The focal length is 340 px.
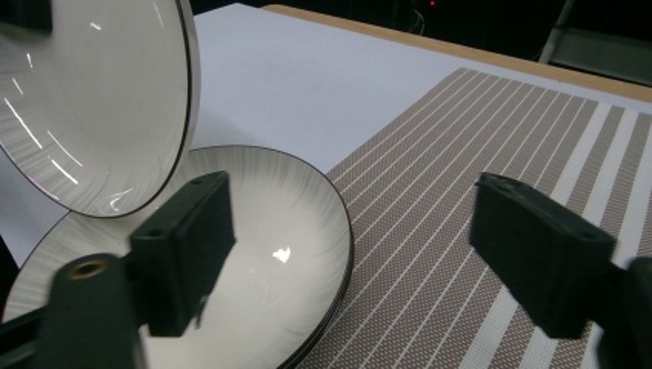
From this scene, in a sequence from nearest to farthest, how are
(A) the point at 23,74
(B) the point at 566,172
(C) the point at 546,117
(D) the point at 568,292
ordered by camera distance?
(D) the point at 568,292, (A) the point at 23,74, (B) the point at 566,172, (C) the point at 546,117

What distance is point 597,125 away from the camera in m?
0.314

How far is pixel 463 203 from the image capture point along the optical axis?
0.248m

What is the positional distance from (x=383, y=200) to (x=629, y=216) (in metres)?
0.170

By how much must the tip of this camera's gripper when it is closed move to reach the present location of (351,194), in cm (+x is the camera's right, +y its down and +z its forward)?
(1.1, 0.1, 14.9)

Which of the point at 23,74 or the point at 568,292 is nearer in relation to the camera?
the point at 568,292

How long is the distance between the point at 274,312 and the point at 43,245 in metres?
0.140

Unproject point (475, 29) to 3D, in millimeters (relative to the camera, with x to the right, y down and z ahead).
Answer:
(714, -732, 1576)

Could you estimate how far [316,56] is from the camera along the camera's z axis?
464mm

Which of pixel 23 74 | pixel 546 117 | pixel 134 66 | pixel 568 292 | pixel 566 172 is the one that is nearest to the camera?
pixel 568 292

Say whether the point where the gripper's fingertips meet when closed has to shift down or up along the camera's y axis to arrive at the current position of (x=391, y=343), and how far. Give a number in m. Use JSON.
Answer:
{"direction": "down", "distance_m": 0.078}

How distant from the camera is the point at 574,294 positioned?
0.066 m

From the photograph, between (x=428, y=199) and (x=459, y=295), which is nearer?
(x=459, y=295)

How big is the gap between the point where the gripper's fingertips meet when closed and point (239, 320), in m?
0.115

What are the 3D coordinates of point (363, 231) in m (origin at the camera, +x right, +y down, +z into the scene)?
(0.027, 0.033, 0.234)

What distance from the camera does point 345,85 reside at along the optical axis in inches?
15.63

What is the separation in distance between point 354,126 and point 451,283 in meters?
0.180

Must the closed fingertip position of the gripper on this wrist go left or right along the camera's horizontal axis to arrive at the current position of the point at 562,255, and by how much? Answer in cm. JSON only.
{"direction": "right", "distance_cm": 3.8}

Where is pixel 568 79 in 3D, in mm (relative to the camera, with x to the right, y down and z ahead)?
(311, -135, 425)

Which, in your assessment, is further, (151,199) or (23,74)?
(23,74)

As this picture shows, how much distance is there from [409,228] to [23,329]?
0.684ft

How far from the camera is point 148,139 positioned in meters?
0.193

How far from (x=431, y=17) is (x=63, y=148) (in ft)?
6.332

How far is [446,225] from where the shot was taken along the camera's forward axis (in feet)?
0.766

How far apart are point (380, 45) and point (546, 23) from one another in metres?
1.357

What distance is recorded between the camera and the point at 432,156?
29.2cm

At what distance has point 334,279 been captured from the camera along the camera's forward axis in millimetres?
171
